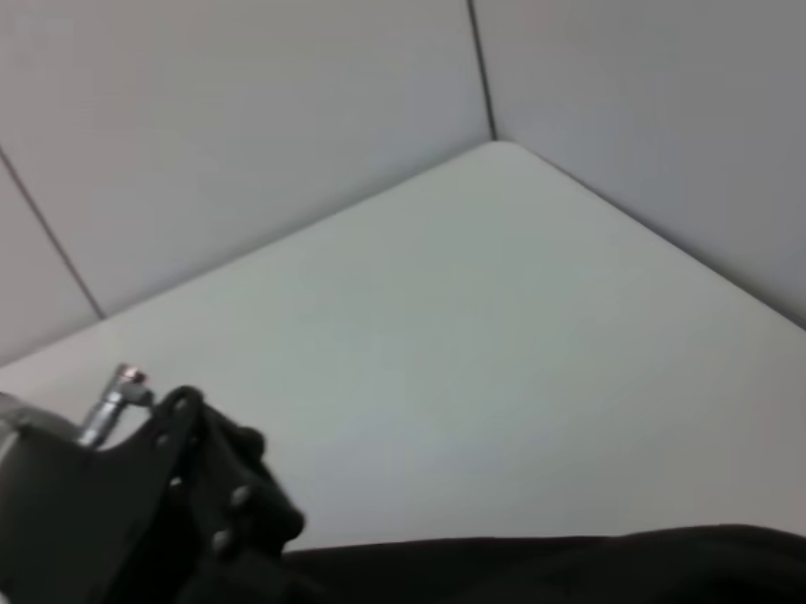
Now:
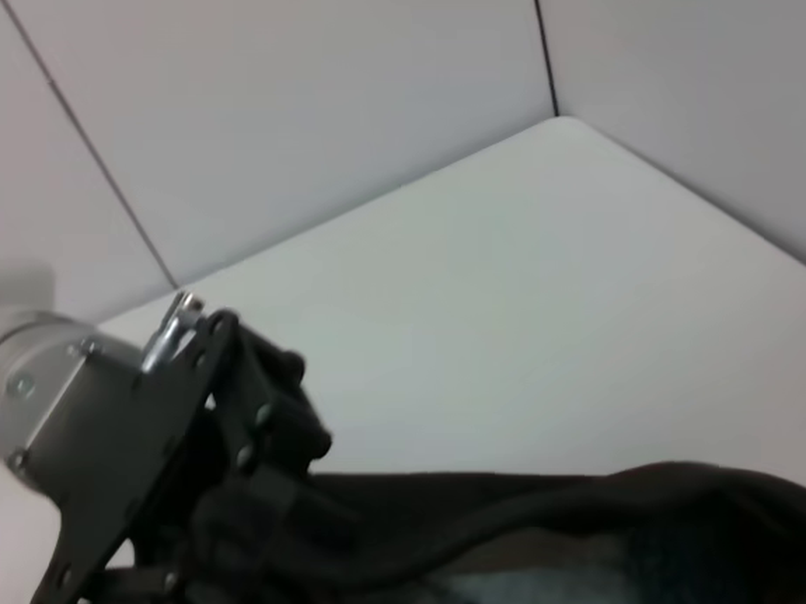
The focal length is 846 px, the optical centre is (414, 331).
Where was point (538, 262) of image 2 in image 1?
[483, 290]
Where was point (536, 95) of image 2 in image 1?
[471, 118]
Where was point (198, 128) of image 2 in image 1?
[125, 153]
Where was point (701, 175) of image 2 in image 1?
[641, 202]
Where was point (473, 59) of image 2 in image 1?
[410, 83]
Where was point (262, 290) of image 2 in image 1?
[196, 322]
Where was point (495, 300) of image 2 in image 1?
[441, 330]
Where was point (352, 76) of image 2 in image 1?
[287, 99]
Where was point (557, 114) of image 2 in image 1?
[494, 138]
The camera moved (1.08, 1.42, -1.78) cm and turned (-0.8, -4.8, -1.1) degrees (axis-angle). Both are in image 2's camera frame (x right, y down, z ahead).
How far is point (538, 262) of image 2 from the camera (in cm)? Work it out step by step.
In image 1: (483, 290)
Lens distortion: small
Corrected for the turn = (483, 290) rotated by (0.8, 4.8, 1.1) degrees = (556, 280)
Disparity in x = 556 - 538 = 18 px
Pixels from centre = 556 - 414 = 142 px
Depth = (focal length · move right - pixels from centre · move ahead) / disparity = (846 · 1.08 - 142 · (-1.78)) / 18 = (913.68 - (-252.76)) / 18 = 1166.44 / 18 = 64.8 cm
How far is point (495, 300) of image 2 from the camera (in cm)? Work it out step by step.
In image 1: (441, 330)
Lens distortion: small
Corrected for the turn = (441, 330) rotated by (0.8, 4.8, 1.1) degrees = (512, 319)
Disparity in y = 319 - 300 = 19 px
Pixels from centre = 319 - 331 = -12 px
Depth = (focal length · move down - pixels from centre · move ahead) / disparity = (846 · 1.42 - (-12) · (-1.78)) / 19 = (1201.32 - 21.36) / 19 = 1179.96 / 19 = 62.1 cm
